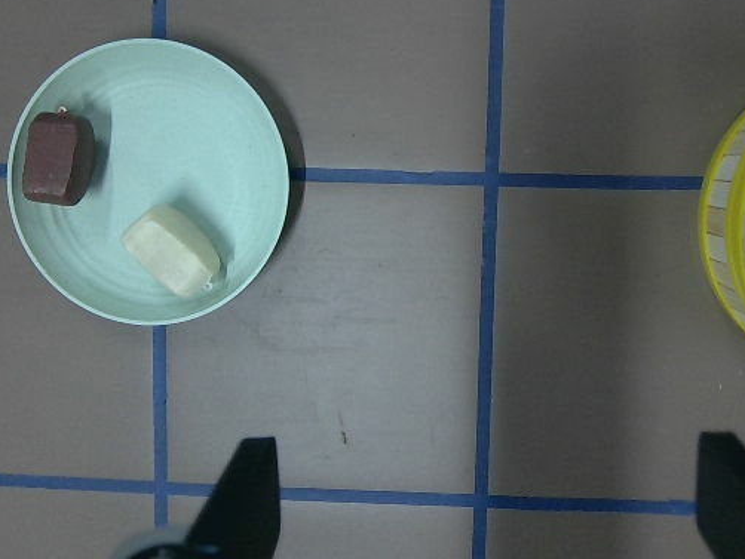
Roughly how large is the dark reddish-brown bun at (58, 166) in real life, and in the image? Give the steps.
Actual size ≈ 6.2 cm
Opposite edges: (54, 203), (66, 112)
Size in pixels = √((66 - 54)² + (203 - 112)²) = 92 px
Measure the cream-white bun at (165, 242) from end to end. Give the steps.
Actual size ≈ 6.5 cm
Opposite edges: (141, 218), (210, 287)
Size in pixels = √((210 - 141)² + (287 - 218)²) = 98 px
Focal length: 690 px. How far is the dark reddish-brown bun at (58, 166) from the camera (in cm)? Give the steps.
Distance from the camera = focal length × actual size / size in pixels = 690 × 6.2 / 92 = 46.5 cm
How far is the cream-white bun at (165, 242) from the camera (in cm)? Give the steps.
Distance from the camera = focal length × actual size / size in pixels = 690 × 6.5 / 98 = 45.8 cm
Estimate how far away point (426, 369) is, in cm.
50.3
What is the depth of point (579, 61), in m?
0.48
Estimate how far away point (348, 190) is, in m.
0.50
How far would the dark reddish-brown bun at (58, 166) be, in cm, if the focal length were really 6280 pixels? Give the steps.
Distance from the camera = focal length × actual size / size in pixels = 6280 × 6.2 / 92 = 423.2 cm
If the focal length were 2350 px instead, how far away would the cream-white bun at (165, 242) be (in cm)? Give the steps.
Distance from the camera = focal length × actual size / size in pixels = 2350 × 6.5 / 98 = 155.9 cm
